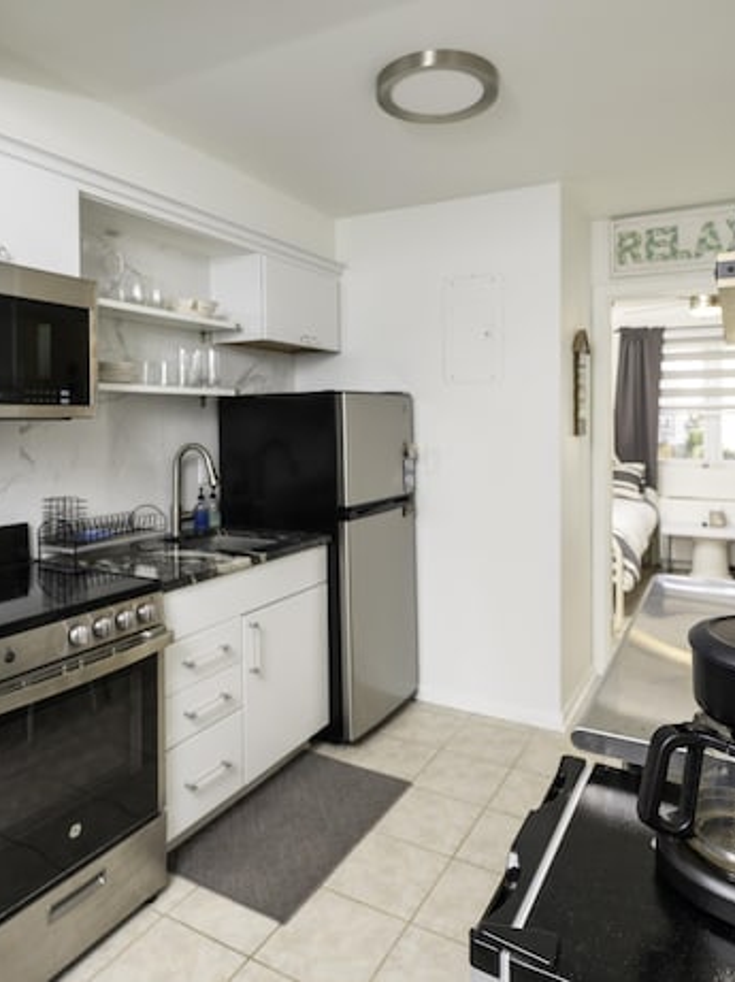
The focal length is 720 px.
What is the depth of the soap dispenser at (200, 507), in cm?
319.1
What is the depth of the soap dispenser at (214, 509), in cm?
325.2
